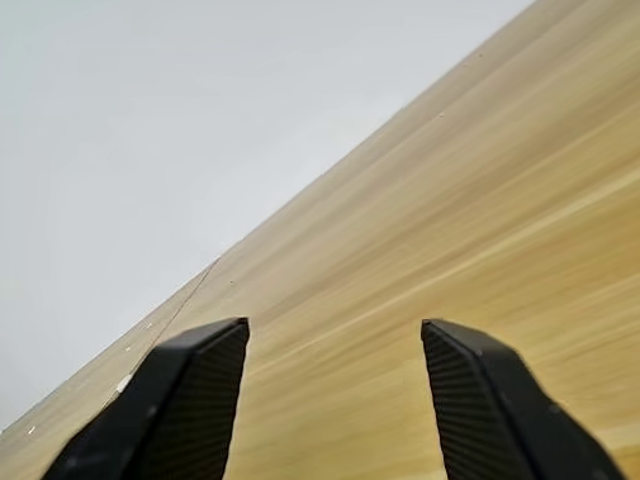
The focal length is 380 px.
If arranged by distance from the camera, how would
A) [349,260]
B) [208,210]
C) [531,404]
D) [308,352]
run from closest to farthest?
[531,404] < [308,352] < [349,260] < [208,210]

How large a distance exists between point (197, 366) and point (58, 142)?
0.697m

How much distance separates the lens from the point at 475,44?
55.8cm

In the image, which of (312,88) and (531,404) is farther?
(312,88)

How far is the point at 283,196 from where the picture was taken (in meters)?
0.654

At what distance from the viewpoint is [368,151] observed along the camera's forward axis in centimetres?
56.0

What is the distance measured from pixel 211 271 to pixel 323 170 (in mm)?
272

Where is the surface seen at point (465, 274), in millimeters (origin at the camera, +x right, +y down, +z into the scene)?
(80, 19, 208)

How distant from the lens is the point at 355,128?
1.994ft

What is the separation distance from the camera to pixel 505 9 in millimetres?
540

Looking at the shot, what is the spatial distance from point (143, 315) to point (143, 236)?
171 mm

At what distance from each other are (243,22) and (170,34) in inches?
4.07

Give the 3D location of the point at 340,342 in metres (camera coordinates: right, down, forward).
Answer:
(0.013, 0.066, 0.239)

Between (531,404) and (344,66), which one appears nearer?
(531,404)

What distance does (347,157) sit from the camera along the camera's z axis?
61.3cm

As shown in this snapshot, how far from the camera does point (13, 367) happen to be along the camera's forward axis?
79.2 cm

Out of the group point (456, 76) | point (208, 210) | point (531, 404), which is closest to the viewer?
point (531, 404)

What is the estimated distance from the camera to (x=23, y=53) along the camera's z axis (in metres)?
0.577

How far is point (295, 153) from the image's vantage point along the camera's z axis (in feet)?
2.057

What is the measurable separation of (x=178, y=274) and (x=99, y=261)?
138 mm

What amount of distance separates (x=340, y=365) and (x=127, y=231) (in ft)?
1.899

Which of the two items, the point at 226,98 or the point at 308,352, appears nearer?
the point at 308,352

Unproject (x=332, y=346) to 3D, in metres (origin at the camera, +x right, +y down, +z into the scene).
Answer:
(0.008, 0.069, 0.242)
